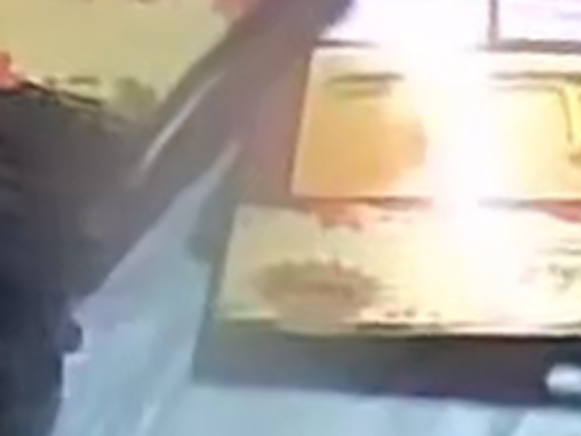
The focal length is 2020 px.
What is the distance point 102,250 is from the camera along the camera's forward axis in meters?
0.49

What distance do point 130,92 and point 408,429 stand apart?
0.326 feet

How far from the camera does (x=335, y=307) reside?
460 millimetres

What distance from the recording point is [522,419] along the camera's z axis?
0.45 m

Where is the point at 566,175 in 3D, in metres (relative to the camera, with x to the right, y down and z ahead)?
(0.068, -0.011, 0.499)

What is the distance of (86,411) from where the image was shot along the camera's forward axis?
0.44 metres

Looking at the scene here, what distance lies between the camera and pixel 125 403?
44.5cm

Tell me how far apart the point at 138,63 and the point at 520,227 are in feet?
0.32

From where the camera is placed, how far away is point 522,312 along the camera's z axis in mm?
457

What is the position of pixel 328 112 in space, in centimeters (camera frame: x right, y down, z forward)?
(1.0, -2.8, 54.0)

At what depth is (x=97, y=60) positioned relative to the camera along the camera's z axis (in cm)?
47.2

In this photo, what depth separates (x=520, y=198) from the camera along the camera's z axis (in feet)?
1.61

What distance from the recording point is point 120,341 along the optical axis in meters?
0.46

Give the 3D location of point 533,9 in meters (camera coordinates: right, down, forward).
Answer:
(0.068, -0.059, 0.568)

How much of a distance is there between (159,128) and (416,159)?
0.07 m
